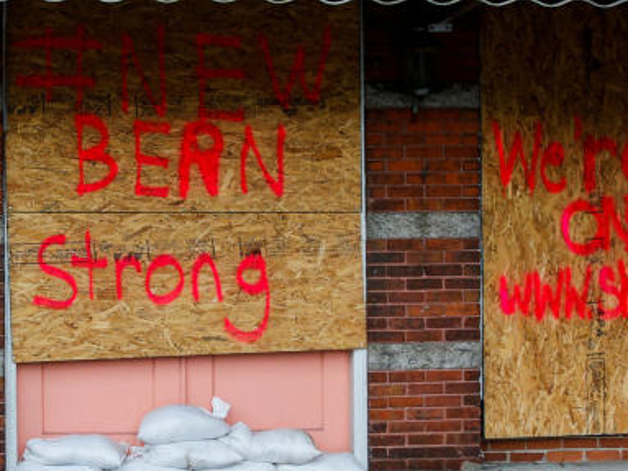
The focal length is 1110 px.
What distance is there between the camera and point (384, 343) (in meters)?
7.11

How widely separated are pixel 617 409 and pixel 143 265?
3.11 meters

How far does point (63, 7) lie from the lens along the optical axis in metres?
6.56

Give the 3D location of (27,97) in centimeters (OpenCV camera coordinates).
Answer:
(-171, -83, 651)

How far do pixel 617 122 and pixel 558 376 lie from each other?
64.3 inches

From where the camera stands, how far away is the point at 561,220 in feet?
24.0

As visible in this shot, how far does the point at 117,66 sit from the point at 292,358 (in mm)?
2127

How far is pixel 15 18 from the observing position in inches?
255

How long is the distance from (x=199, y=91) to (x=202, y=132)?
0.25 meters

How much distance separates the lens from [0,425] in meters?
6.57

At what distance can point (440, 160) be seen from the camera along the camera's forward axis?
7122mm

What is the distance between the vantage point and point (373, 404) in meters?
7.09

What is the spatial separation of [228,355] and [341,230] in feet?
3.43

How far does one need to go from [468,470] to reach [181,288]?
6.87ft

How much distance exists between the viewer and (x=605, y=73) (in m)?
7.33

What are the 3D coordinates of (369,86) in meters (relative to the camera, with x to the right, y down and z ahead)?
(0.33, -0.92, 7.01)

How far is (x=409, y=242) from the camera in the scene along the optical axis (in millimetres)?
7104

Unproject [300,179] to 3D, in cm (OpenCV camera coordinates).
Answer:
(-9, -35, 694)
